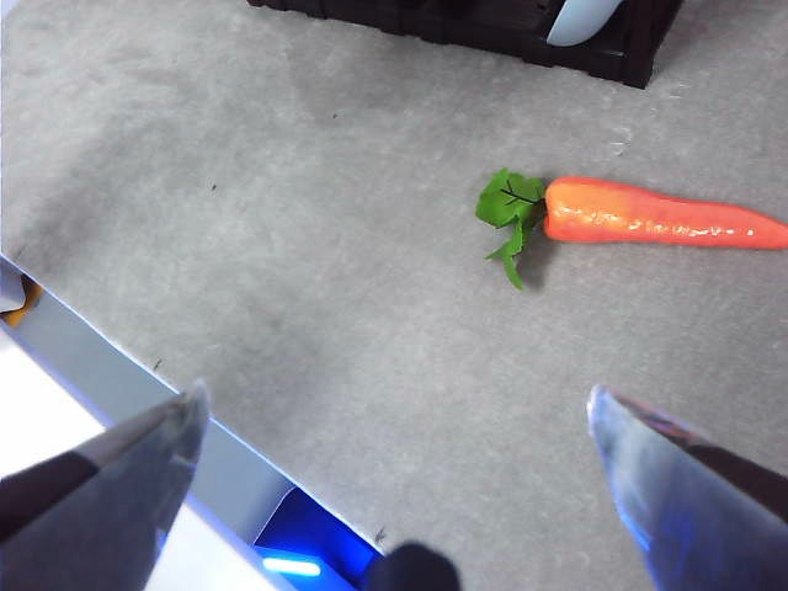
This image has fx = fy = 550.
Query: What's the lateral misalignment of the carrot @ 589,209 relative to the jaws?
Result: right 110 mm
Query: What's the remaining forward stroke to the black rack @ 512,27?
Result: 344 mm
Query: Sideways, where's the black rack compared to the fingertips?
Result: right 82 mm
Query: How far must you still advance to be level with the carrot @ 589,209?
Result: 210 mm
